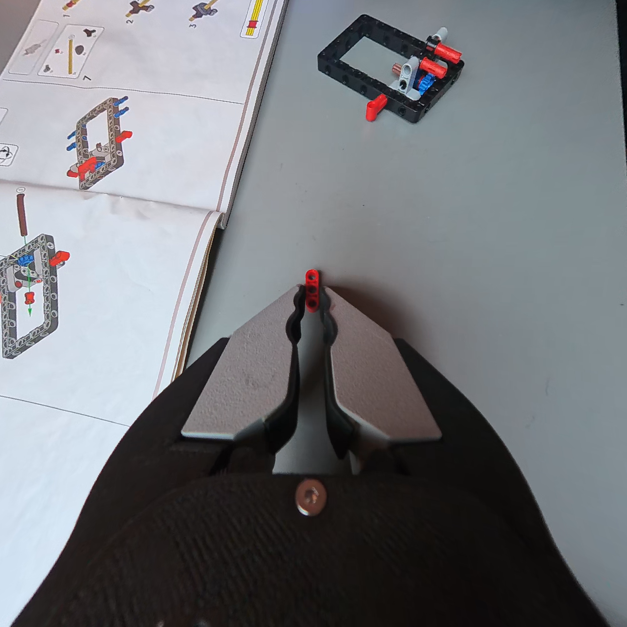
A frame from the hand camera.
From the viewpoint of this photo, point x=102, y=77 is 19.0 centimeters away.
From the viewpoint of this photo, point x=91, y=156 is 17.4 centimeters away.
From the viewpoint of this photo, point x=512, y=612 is 3.8 centimeters away.
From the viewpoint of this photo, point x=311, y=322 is 15.1 centimeters away.
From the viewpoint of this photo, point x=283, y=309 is 11.0 centimeters away.
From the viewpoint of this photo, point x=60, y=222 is 15.7 centimeters away.
